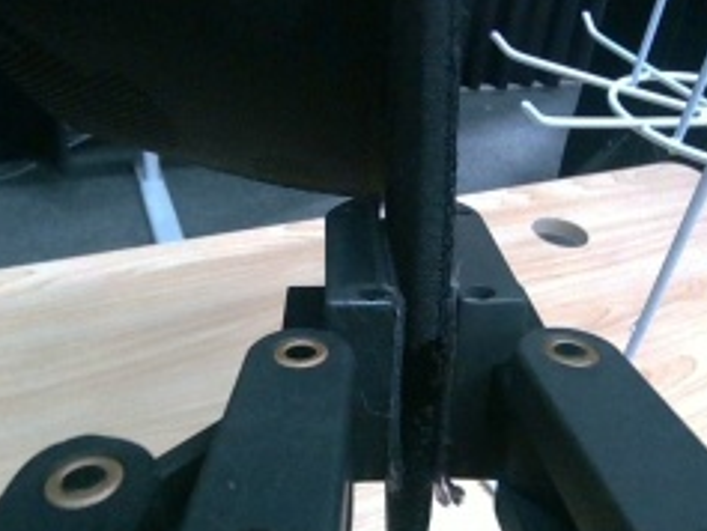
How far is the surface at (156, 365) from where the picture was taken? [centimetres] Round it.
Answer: The surface at (156, 365) sits about 40 cm away.
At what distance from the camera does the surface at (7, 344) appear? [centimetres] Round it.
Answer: Maybe 40 cm.
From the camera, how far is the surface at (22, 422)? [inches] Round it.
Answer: That's 14 in.
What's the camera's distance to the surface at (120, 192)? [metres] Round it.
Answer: Close to 1.79 m.
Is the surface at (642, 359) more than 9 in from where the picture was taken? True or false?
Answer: true
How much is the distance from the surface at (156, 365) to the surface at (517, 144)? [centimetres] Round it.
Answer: roughly 205 cm
